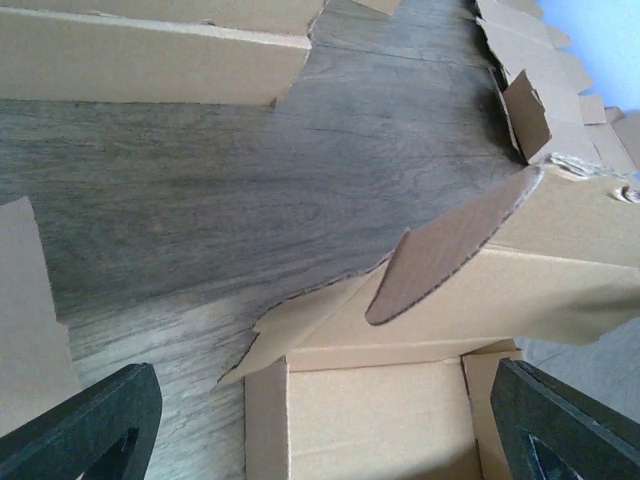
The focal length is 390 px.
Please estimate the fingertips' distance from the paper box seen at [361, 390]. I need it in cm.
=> Roughly 17.5 centimeters.
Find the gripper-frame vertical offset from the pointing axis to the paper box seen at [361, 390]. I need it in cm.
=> It's 12.4 centimeters down in the gripper's frame.
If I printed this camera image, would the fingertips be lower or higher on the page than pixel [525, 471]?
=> In the camera image, the fingertips appear higher than pixel [525, 471].
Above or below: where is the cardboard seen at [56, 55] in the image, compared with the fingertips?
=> The cardboard seen at [56, 55] appears above the fingertips in the image.
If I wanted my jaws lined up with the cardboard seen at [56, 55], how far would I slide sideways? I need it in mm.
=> Estimate: 134 millimeters to the left.
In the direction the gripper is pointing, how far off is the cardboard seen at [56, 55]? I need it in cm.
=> 14.3 centimeters or so.
